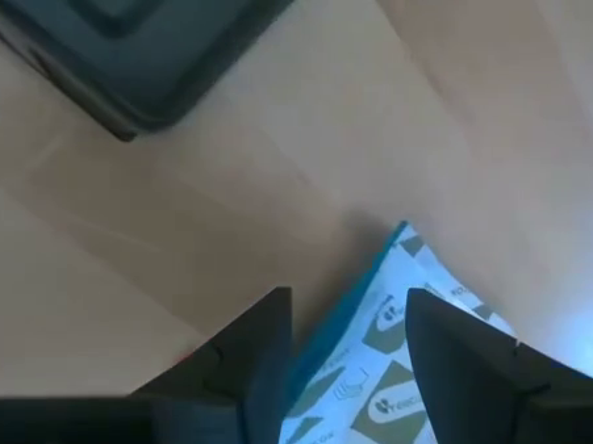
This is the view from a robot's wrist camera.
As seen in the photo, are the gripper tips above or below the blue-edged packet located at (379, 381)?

above

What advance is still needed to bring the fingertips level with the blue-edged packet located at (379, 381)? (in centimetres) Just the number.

0.6

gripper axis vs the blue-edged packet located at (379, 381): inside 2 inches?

yep

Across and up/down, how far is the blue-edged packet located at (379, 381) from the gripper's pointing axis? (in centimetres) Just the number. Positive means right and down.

[0.7, 2.7]

